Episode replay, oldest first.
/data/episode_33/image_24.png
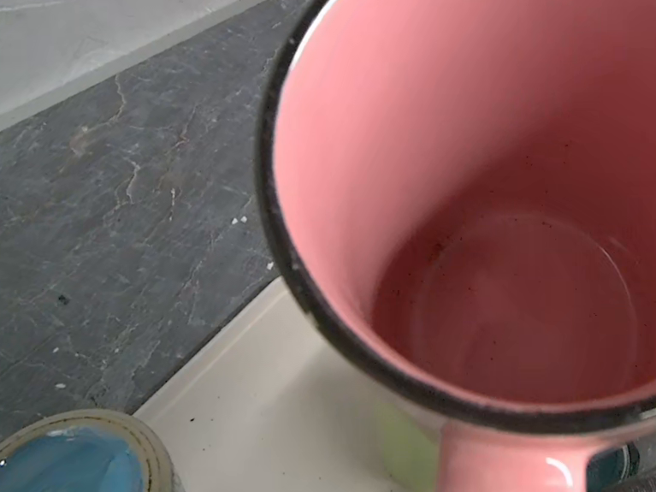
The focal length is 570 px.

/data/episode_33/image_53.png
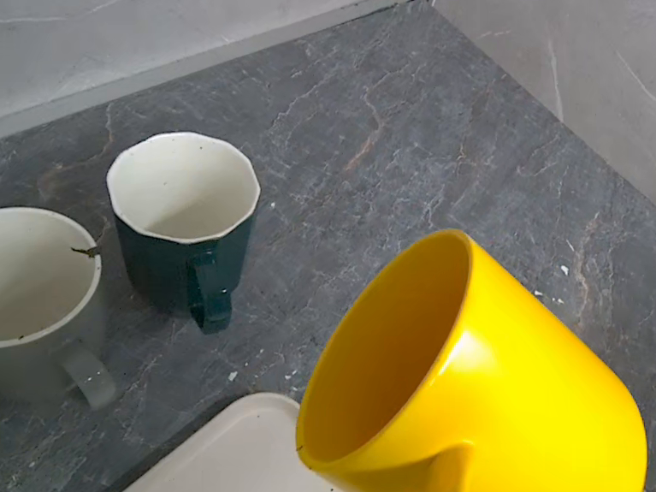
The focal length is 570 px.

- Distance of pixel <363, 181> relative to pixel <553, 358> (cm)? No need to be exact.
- 43 cm
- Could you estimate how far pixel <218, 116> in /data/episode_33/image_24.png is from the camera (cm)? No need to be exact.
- 61 cm
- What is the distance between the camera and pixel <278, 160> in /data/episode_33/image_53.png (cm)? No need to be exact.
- 57 cm
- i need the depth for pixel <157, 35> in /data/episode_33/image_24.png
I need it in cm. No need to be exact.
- 70 cm
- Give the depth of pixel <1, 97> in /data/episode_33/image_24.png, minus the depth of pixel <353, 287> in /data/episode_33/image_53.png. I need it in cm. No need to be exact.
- 11 cm
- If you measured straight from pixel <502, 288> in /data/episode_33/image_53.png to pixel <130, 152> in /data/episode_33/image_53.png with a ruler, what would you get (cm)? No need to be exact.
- 30 cm
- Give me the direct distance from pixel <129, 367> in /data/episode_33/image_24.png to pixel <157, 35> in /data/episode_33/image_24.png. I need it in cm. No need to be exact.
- 39 cm
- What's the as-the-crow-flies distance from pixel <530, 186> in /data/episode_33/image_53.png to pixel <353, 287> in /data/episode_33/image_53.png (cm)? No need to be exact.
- 24 cm
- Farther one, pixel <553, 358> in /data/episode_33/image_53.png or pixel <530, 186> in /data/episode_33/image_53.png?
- pixel <530, 186> in /data/episode_33/image_53.png
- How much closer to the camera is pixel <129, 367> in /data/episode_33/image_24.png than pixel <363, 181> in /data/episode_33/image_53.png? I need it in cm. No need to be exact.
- 12 cm
